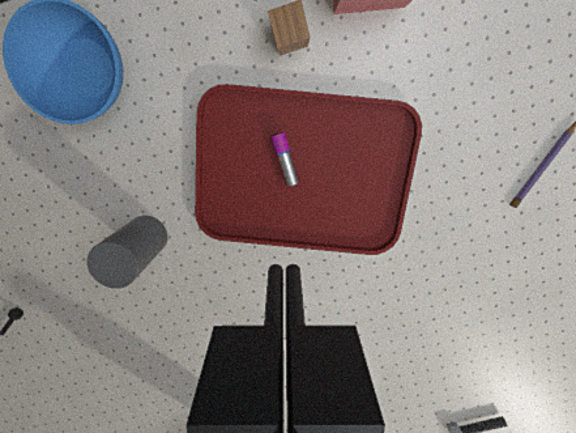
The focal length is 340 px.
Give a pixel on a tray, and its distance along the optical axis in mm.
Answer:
(331, 162), 336 mm

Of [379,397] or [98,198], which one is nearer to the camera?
[98,198]

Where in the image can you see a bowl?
(62, 60)

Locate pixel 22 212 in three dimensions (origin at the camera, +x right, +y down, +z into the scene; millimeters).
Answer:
(-283, -4, 358)

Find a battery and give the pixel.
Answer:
(285, 158)

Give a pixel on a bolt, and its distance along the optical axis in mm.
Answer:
[13,317], 381 mm

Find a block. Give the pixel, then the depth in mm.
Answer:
(289,26), 265 mm

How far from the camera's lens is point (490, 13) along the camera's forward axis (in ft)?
0.981

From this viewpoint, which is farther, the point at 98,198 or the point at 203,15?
the point at 98,198

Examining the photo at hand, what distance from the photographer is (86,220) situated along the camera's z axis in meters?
0.360

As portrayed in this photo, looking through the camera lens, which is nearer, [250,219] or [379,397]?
[250,219]

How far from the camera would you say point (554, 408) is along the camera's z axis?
42.7cm

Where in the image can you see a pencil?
(544, 165)

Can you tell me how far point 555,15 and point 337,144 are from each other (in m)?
0.213

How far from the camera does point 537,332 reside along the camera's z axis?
1.296ft

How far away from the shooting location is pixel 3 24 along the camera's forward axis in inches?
11.98

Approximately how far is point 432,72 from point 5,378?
603 mm

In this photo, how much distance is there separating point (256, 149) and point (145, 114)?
112 mm

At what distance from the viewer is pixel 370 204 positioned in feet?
1.144

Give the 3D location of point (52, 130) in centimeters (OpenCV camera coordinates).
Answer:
(-23.2, -8.5, 33.2)

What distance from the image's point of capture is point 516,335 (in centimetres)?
39.6

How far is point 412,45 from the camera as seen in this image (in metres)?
0.307

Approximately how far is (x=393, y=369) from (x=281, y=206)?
24.4 centimetres
